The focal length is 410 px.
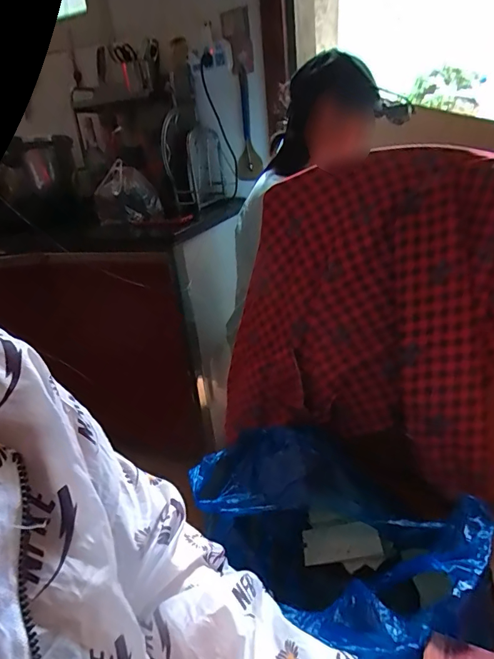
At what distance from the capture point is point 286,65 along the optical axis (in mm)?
1303

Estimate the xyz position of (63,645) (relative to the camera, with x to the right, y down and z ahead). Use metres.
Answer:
(-0.090, 0.156, 0.203)

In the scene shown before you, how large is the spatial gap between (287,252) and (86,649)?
1.924 ft

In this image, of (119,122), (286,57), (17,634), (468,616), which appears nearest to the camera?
(17,634)

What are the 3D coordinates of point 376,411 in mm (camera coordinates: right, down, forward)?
(215, 136, 685)

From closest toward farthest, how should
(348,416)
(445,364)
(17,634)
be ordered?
1. (17,634)
2. (445,364)
3. (348,416)

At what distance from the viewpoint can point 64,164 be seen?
58.45 inches

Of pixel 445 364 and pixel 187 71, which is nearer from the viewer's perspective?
pixel 445 364

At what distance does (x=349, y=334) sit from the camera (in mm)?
667

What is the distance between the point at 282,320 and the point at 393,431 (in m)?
0.259

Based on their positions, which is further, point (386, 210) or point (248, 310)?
point (248, 310)

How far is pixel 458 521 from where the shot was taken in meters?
0.466

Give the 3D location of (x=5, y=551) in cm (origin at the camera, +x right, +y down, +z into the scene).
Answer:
(-11.3, 10.4, 19.3)

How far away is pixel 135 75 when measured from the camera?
1.367 metres

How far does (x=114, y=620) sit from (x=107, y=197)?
4.030 feet

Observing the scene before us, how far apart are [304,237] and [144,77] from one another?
1.061 meters

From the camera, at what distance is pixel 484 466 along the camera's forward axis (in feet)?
1.957

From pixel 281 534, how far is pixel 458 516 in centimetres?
26.2

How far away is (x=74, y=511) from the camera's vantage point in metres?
0.226

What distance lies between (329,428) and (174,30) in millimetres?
1372

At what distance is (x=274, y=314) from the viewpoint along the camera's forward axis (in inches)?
28.78

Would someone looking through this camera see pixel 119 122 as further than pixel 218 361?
No

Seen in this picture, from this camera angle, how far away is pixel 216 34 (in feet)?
4.412
